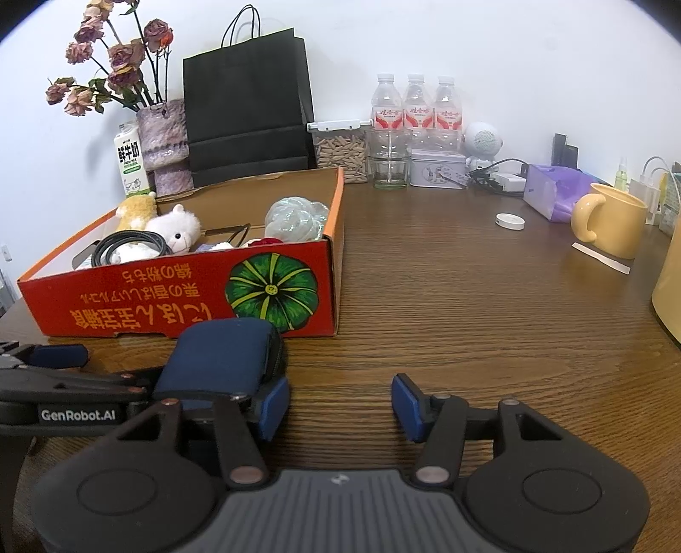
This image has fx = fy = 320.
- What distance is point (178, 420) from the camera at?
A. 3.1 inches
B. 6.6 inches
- A
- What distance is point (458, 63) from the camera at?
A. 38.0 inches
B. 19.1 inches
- B
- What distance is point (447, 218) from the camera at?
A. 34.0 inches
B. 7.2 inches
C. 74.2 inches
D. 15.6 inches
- D
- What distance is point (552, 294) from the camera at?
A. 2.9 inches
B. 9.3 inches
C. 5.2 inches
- B
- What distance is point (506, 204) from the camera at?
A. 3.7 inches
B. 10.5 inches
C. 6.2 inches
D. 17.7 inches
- D
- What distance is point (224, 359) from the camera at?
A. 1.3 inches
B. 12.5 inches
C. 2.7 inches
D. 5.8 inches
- D
